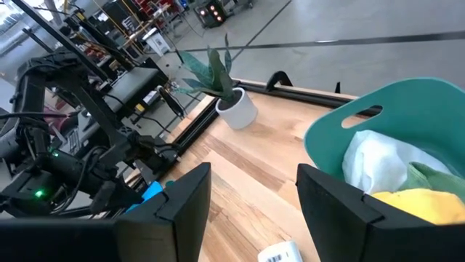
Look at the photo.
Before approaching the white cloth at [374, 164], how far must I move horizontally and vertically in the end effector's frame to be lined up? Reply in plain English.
The sideways and vertical offset from the gripper's axis to the white cloth at [374, 164] is 6.9 in to the right and 3.6 in down.
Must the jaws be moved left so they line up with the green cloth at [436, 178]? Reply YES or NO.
NO.
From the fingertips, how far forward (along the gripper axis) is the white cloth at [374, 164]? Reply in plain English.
The remaining forward travel before the fingers are even with the white cloth at [374, 164] is 7.0 in.
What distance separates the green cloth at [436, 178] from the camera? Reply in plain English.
The camera depth at the green cloth at [436, 178] is 10.1 in.
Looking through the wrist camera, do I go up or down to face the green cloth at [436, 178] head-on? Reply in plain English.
To line up on the green cloth at [436, 178], the camera view shows the gripper should go down.
